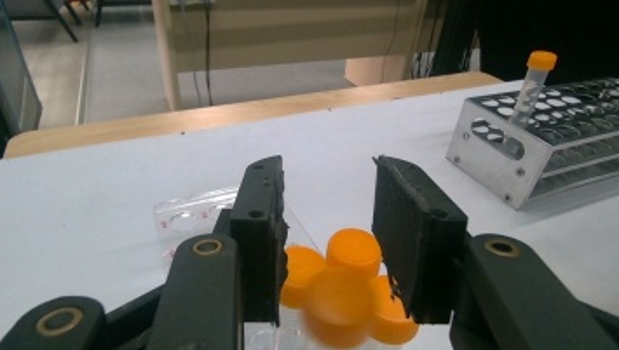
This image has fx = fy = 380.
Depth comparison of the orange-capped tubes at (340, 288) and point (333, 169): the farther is point (333, 169).
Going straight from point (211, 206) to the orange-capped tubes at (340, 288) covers 128 millimeters.
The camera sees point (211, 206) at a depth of 233 millimeters.
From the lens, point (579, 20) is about 1157 millimeters away.
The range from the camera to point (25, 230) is 297 millimeters.
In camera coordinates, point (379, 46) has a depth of 1817 millimeters.
